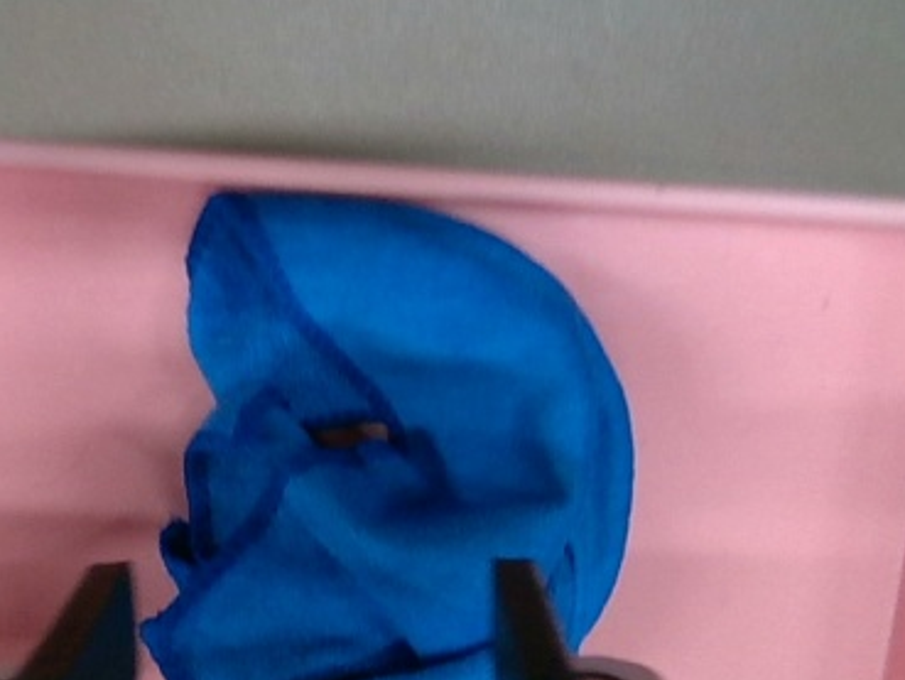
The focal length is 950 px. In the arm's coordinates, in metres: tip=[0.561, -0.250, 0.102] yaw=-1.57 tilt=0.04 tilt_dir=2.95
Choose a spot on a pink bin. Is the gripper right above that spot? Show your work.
Pink bin: pixel (810, 403)
Spot straight below the gripper: (331, 441)
Gap right in the image ≈ 0.135 m
Gap up in the image ≈ 0.000 m
Image right, in the arm's axes = (cos(yaw), sin(yaw)) = (cos(-1.57), sin(-1.57)) = (0.001, -1.000)
Image up, in the arm's axes = (-sin(yaw), cos(yaw)) = (1.000, 0.001)
Move = gap right × image right + gap up × image up = 0.135 × (0.001, -1.000) + 0.000 × (1.000, 0.001) = (0.000, -0.135) m
Target = tip + move = (0.561, -0.250) + (0.000, -0.135) = (0.561, -0.385) m
Distance to move = √(0.000² + (-0.135)²) = 0.135 m
Lined up (within 0.02 m)? 0.135 ≥ 0.02, so no
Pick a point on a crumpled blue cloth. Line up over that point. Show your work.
Crumpled blue cloth: pixel (405, 460)
Spot straight below the gripper: (331, 441)
Gap right in the image ≈ 0.019 m
Gap up in the image ≈ -0.005 m
Image right, in the arm's axes = (cos(yaw), sin(yaw)) = (cos(-1.57), sin(-1.57)) = (0.001, -1.000)
Image up, in the arm's axes = (-sin(yaw), cos(yaw)) = (1.000, 0.001)
Move = gap right × image right + gap up × image up = 0.019 × (0.001, -1.000) + (-0.005) × (1.000, 0.001) = (-0.005, -0.019) m
Target = tip + move = (0.561, -0.250) + (-0.005, -0.019) = (0.556, -0.269) m
Distance to move = √((-0.005)² + (-0.019)²) = 0.01965 m
Already lined up (within 0.02 m)? 0.01965 < 0.02, so yes
